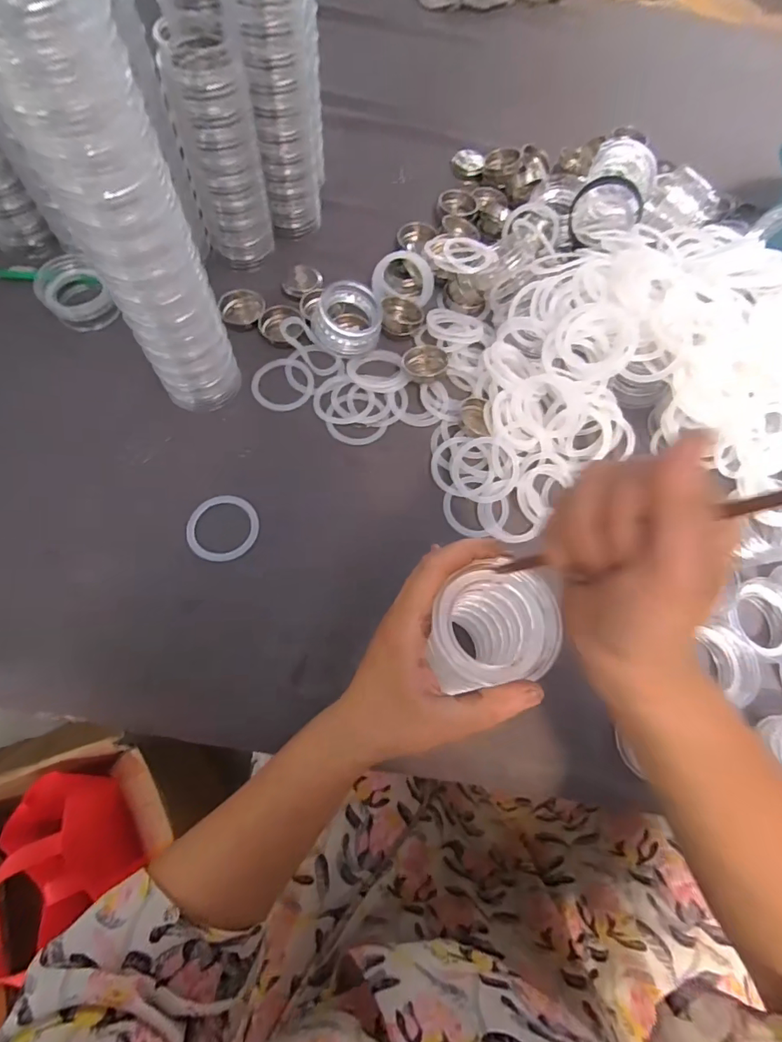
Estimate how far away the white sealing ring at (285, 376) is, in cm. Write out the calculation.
Endpoints: (250, 385), (314, 385)
Actual size: about 6.3 cm
Size in the image = 314 - 250 = 64 px
Focal length: about 480 px
Distance = focal length * actual size / size in the image = 480 * 6.3 / 64 = 47.2 cm
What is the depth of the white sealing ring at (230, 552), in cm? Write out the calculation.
Endpoints: (185, 529), (259, 529)
Actual size: about 6.3 cm
Size in the image = 259 - 185 = 74 px
Distance = focal length * actual size / size in the image = 480 * 6.3 / 74 = 40.9 cm
